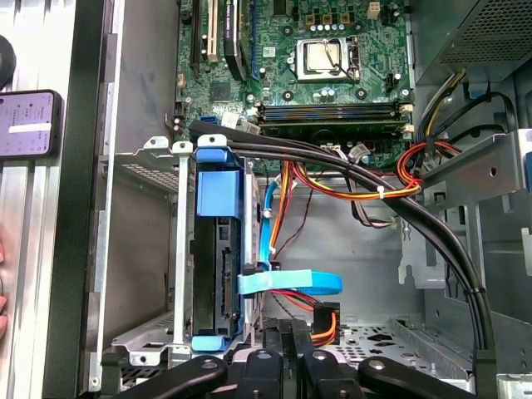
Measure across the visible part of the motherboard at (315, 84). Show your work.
Physical size ~ 24.1 cm
Edge pixels: (177, 84), (409, 84)
Apparent size = 409 - 177 = 232 px
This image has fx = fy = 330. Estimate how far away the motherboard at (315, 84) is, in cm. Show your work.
Depth = focal length * physical size / apparent size = 330 * 24.1 / 232 = 34.3 cm
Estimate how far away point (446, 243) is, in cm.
20.9
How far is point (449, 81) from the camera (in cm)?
31.6
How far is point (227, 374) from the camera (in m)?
0.104
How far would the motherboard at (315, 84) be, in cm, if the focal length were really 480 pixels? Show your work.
Depth = focal length * physical size / apparent size = 480 * 24.1 / 232 = 49.9 cm
